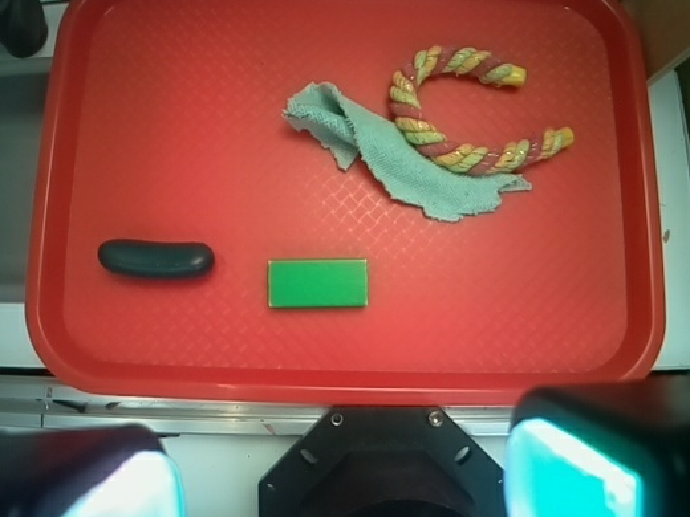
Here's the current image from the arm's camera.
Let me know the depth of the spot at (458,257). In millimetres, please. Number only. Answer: 273
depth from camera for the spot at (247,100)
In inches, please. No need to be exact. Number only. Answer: 11
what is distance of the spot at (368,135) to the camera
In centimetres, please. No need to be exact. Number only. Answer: 27
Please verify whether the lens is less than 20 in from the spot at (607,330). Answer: Yes
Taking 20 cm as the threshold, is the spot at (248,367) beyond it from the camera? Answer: Yes
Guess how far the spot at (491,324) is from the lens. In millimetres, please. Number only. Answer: 268
